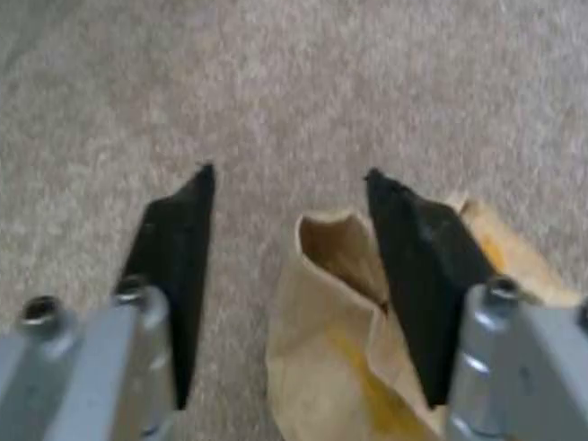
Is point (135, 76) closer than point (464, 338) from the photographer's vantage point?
No

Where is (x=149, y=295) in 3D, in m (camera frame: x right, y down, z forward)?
(-0.027, 0.011, 0.081)

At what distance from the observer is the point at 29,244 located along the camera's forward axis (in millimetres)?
219

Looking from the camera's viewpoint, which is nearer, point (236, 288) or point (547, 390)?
point (547, 390)

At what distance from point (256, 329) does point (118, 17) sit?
0.614 ft

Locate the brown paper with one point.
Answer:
(350, 365)

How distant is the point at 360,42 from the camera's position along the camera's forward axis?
0.285m

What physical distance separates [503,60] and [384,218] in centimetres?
21.1

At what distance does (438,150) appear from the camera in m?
0.255

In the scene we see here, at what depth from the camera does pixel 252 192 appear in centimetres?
23.8

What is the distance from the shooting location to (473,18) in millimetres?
298

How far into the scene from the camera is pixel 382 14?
0.296 m

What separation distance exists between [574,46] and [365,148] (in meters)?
0.154

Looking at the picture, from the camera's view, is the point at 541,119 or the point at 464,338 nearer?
the point at 464,338

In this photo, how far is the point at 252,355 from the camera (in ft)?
0.678

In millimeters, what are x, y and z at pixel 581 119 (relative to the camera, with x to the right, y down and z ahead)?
(168, -45, 269)

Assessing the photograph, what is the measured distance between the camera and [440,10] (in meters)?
0.300

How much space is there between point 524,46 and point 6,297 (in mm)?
322
